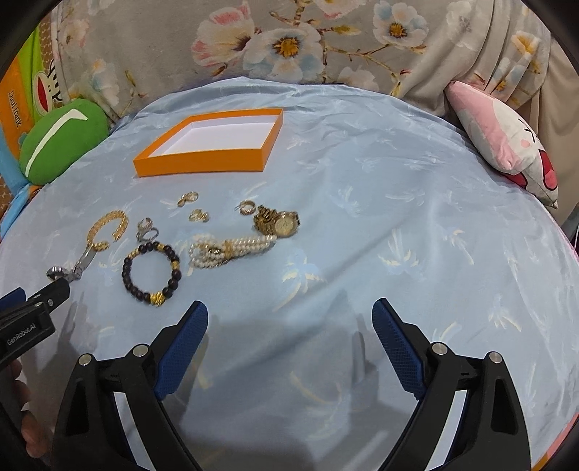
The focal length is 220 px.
So how far is pixel 428,331 from the gold watch @ 278,223, in centimetres? Just the number.
14.6
Order the gold watch @ 278,223 and the empty orange box @ 214,144 by distance to the camera: which is closest?
gold watch
Need the closer of pixel 318,365 and pixel 233,128 to the camera.
pixel 318,365
